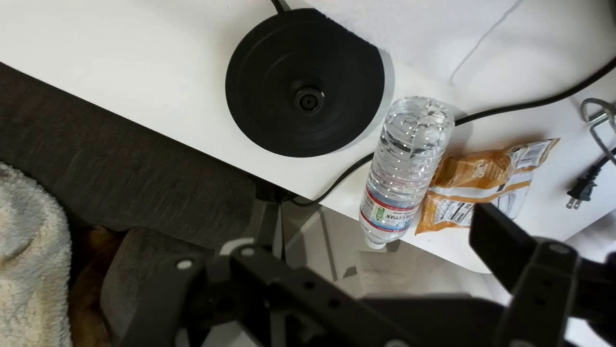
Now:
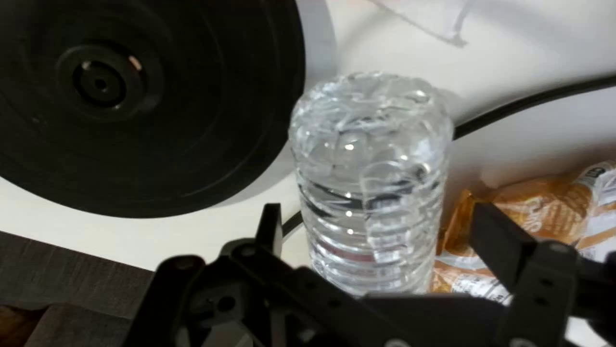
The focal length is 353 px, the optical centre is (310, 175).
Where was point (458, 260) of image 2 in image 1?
[441, 190]
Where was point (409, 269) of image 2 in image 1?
[418, 186]
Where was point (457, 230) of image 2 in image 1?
[442, 173]
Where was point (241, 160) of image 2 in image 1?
[346, 133]
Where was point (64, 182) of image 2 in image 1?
[268, 138]
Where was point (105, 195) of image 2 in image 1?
[283, 145]
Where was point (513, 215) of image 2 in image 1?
[469, 167]
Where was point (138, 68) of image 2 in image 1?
[323, 96]
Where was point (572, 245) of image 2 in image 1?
[500, 186]
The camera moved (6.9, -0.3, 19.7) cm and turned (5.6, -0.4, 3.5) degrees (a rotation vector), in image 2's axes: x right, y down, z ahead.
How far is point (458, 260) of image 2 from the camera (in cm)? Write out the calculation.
In image 1: (441, 190)
Lens distortion: small
Without the rotation = (441, 190) rotated by (-5.6, 0.4, -3.5) degrees = (447, 217)
Parallax in y = 217 − 260 = -43 px
Pixels from centre = 217 − 175 = 42 px
Depth = (focal length × move down − pixels from centre × move ahead) / parallax = (353 × (-0.3) − 42 × 19.7) / (-43) = (-105.9 − 827.4) / (-43) = -933.3 / (-43) = 21.7 cm
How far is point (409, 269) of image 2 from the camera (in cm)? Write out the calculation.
In image 1: (418, 186)
Lens distortion: small
Without the rotation = (418, 186) rotated by (-5.6, 0.4, -3.5) degrees = (423, 214)
Parallax in y = 214 − 269 = -55 px
Pixels from centre = 214 − 175 = 39 px
Depth = (focal length × move down − pixels from centre × move ahead) / parallax = (353 × (-0.3) − 39 × 19.7) / (-55) = (-105.9 − 768.3) / (-55) = -874.2 / (-55) = 15.9 cm
